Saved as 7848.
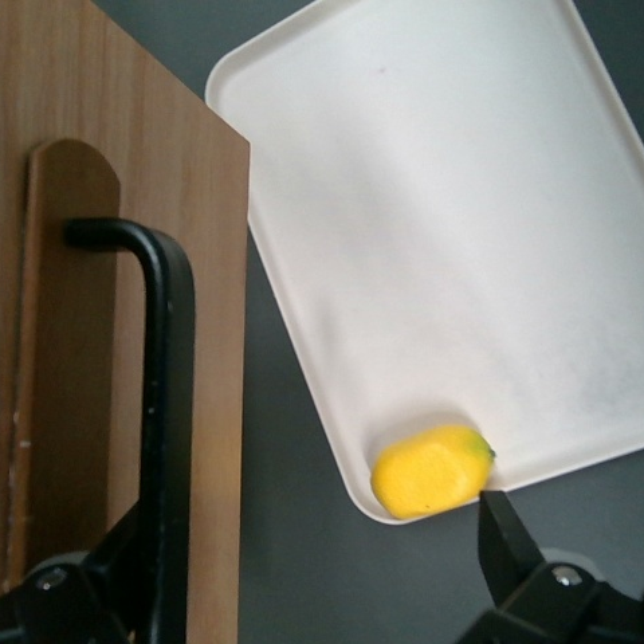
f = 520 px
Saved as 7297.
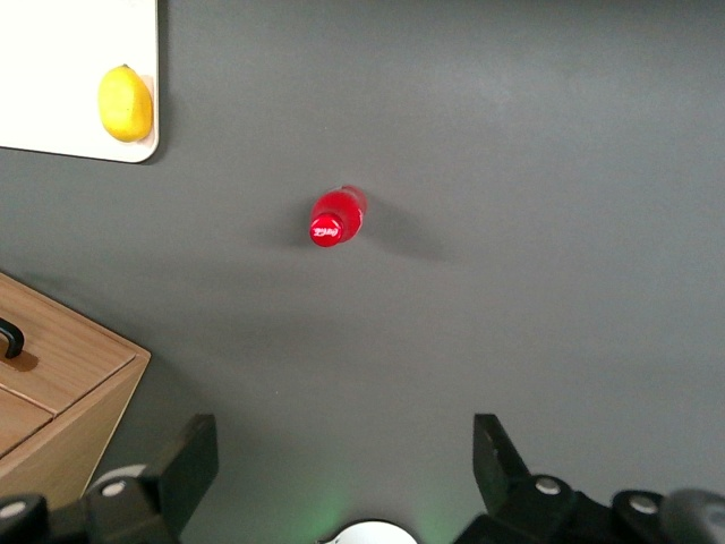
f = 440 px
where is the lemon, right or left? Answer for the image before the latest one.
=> right
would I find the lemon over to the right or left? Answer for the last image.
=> left
